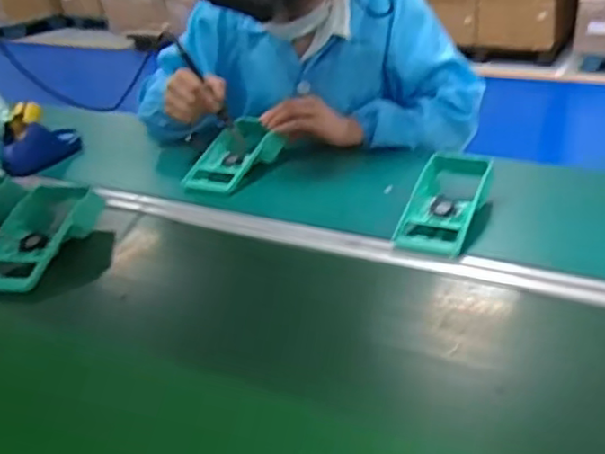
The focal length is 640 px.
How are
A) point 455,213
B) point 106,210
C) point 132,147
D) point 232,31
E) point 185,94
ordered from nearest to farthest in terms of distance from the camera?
point 455,213
point 106,210
point 185,94
point 232,31
point 132,147

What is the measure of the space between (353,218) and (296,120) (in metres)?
0.182

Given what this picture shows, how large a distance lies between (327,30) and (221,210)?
0.346 meters

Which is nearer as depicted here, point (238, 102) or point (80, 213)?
point (80, 213)

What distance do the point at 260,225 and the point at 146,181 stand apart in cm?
49.2

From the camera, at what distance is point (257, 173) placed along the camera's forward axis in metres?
0.956

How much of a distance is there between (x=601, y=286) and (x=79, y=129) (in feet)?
2.889

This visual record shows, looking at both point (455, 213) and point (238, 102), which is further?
point (238, 102)

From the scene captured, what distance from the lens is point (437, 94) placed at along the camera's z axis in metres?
1.044

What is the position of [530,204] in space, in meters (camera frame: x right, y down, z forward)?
(0.372, -0.036, 1.006)

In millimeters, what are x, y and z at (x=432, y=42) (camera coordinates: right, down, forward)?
(218, -305, 1053)

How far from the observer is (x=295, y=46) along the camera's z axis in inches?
42.73

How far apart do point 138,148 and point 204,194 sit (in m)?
0.418

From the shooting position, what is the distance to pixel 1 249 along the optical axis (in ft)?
2.520

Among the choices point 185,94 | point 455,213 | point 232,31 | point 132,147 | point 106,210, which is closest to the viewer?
point 455,213

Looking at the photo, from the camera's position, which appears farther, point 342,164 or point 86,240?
point 342,164

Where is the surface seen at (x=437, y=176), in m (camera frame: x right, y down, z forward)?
(0.179, -0.066, 0.831)

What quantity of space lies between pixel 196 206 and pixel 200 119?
133mm

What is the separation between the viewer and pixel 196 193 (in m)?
0.933

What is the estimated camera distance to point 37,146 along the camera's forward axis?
105.0cm

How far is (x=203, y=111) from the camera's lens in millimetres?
963

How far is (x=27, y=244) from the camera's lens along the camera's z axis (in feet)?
2.527

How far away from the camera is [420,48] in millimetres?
1046
